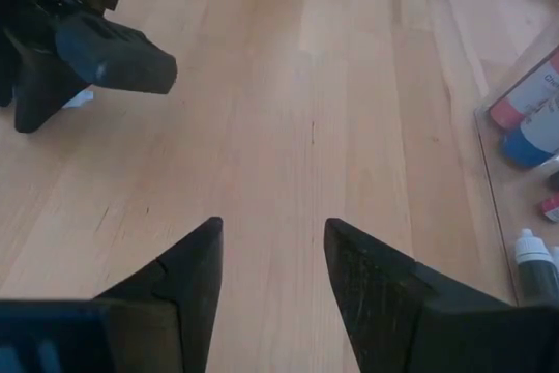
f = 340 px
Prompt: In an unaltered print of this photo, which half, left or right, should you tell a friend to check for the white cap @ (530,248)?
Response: right

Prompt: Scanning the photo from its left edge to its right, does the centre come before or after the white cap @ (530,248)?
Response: before

